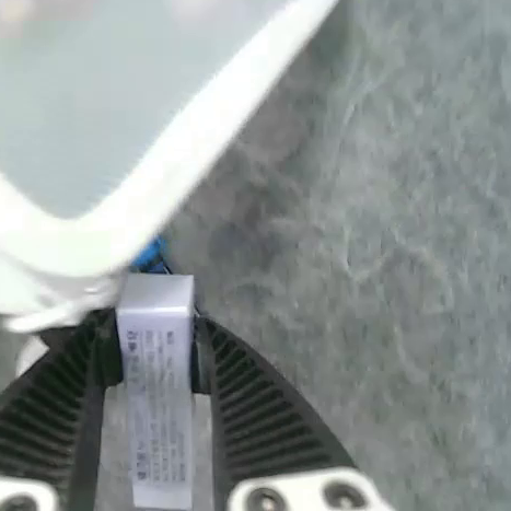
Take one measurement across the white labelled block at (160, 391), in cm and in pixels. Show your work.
Real span ≈ 1.7 cm
Endpoints: (127, 391), (190, 391)
Span in pixels = 190 - 127 = 63 px
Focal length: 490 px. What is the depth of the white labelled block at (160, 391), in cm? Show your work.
Distance = focal length * real span / span in pixels = 490 * 1.7 / 63 = 13.2 cm
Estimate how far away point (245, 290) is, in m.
0.220
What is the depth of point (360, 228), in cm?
22.5
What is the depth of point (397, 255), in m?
0.227
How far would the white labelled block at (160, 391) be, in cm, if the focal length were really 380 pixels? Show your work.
Distance = focal length * real span / span in pixels = 380 * 1.7 / 63 = 10.3 cm
